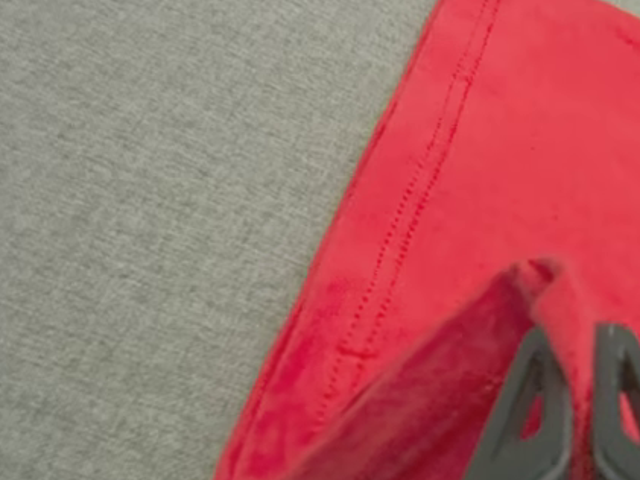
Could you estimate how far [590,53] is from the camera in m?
0.259

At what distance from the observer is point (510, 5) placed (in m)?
0.264

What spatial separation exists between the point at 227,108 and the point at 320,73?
0.102ft

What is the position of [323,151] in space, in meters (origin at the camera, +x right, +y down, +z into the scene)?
(0.002, -0.023, 0.208)

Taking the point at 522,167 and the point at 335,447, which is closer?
the point at 335,447

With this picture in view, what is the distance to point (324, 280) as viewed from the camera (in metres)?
0.181

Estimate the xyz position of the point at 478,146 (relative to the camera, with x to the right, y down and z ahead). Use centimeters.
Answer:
(4.5, -2.8, 21.8)

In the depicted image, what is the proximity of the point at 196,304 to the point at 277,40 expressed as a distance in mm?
91

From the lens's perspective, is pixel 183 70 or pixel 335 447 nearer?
pixel 335 447

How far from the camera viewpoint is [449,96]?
228 mm

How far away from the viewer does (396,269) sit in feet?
0.611

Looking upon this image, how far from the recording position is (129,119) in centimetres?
20.3

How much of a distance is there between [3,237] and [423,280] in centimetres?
8.8

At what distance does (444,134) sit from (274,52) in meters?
0.052

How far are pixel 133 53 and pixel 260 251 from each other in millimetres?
66

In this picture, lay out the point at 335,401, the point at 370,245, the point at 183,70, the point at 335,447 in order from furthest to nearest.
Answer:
the point at 183,70, the point at 370,245, the point at 335,401, the point at 335,447

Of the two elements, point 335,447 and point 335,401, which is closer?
point 335,447

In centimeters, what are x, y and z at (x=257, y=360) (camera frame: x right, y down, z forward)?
(-1.3, 2.6, 17.0)

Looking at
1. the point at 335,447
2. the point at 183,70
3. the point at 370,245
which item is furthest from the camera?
the point at 183,70

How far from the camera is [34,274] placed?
0.174 metres

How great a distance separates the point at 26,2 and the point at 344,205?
95 millimetres

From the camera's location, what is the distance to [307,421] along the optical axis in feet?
0.523

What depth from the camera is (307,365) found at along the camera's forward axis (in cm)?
16.7
